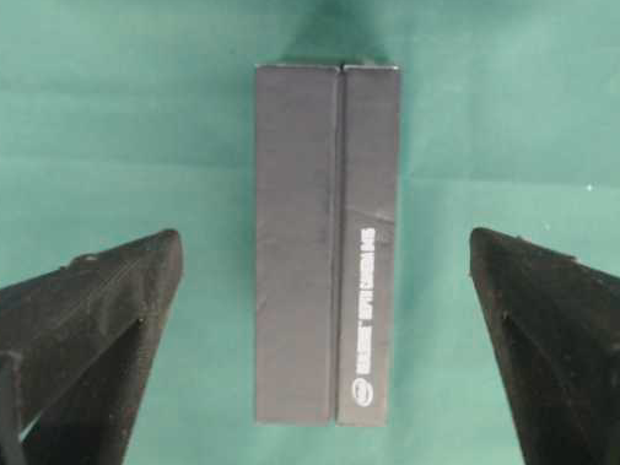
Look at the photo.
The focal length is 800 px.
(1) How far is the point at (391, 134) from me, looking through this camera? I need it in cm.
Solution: 29.3cm
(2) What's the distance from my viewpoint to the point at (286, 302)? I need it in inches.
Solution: 12.3in
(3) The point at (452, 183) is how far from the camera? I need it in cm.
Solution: 38.5cm
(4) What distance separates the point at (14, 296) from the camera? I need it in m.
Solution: 0.113m
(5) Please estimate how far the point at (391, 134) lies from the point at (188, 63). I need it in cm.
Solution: 12.7cm
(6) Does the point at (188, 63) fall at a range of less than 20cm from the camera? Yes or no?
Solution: No
